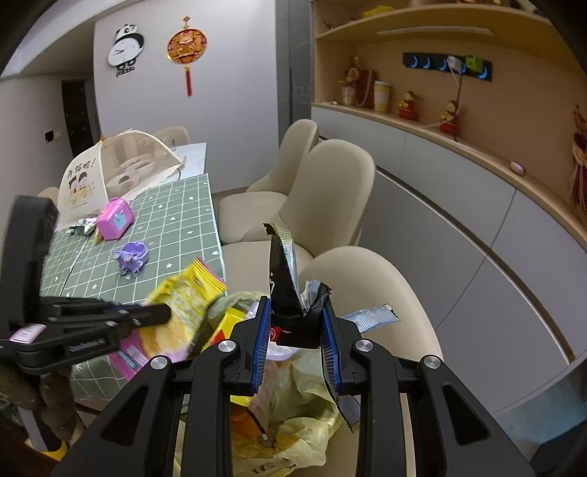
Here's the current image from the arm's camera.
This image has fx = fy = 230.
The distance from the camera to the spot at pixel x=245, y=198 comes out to 50.4 inches.
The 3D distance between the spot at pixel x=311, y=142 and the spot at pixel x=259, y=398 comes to 37.7 inches.
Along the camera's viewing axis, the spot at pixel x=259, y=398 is 7.9 inches out.
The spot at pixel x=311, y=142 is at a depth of 36.2 inches.
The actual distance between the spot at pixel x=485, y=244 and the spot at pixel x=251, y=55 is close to 87.6 inches.
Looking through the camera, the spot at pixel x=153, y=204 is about 23.5 inches away.
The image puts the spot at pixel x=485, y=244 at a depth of 17.1 inches.
